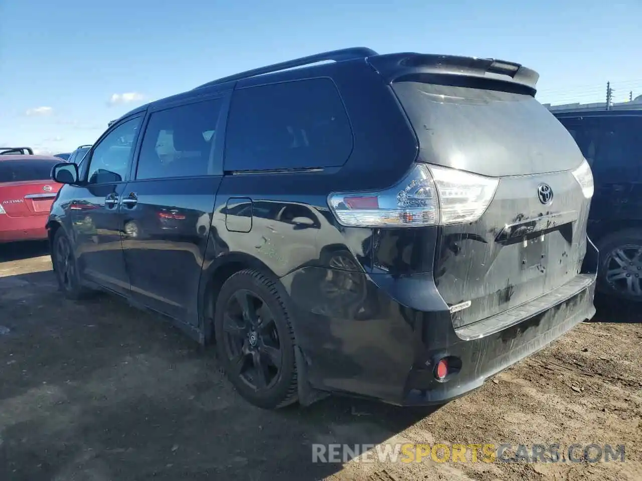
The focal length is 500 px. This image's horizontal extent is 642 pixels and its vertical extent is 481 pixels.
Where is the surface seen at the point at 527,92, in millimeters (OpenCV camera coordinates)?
(1280, -917, 3109)

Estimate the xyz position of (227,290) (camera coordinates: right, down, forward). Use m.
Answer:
(-0.57, 0.30, 3.07)

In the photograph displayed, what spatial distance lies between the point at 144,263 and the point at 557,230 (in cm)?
290

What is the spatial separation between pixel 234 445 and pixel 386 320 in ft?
3.80

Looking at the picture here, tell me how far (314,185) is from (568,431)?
1912mm

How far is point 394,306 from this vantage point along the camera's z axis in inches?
86.4

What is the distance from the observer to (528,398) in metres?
3.08

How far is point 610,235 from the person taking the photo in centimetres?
469

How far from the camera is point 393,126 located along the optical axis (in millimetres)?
2301

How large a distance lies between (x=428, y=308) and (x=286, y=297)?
796 mm

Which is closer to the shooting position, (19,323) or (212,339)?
(212,339)

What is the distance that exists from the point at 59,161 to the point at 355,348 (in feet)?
25.3

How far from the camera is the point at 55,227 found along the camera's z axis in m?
5.53

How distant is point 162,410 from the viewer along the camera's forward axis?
307cm

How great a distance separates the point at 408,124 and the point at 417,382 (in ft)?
3.82

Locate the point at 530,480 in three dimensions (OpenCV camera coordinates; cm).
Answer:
(98, 112, 235)

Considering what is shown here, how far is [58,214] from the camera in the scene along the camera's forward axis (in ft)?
17.5

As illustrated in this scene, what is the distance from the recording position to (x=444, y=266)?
7.43ft

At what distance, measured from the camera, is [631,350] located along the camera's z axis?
12.3 ft

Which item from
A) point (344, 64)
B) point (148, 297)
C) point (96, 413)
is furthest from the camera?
point (148, 297)

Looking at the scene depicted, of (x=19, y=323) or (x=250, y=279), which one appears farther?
(x=19, y=323)

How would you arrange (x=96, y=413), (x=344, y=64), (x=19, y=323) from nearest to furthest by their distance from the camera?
1. (x=344, y=64)
2. (x=96, y=413)
3. (x=19, y=323)

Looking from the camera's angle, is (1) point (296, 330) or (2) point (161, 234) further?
(2) point (161, 234)
